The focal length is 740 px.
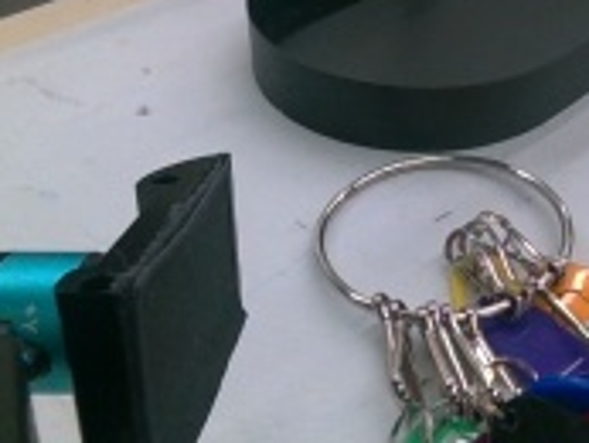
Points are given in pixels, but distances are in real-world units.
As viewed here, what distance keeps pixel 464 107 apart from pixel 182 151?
0.368 feet

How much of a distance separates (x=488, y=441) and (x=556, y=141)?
0.486 feet

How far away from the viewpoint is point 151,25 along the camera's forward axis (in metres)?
0.382

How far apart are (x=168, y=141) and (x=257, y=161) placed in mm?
40

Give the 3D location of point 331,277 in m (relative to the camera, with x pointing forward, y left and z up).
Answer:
(0.234, -0.012, -0.017)

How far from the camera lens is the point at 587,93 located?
0.312 m

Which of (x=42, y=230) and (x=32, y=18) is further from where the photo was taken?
(x=32, y=18)

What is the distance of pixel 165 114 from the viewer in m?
0.321

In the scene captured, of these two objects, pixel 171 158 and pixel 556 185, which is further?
pixel 171 158

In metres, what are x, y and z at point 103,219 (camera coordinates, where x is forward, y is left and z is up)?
(0.273, 0.066, 0.001)

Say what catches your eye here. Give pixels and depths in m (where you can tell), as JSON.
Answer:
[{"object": "shiny metal key ring", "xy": [444, 236]}, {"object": "matt black tray", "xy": [491, 46], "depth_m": 0.346}]

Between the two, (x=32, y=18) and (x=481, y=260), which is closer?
(x=481, y=260)

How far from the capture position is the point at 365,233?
257 mm

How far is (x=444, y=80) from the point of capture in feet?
1.068

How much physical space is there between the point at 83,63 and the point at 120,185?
0.099 metres

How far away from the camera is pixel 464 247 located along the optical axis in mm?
243

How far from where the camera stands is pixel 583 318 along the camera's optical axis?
0.710 feet

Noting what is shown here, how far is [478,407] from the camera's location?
0.616 feet
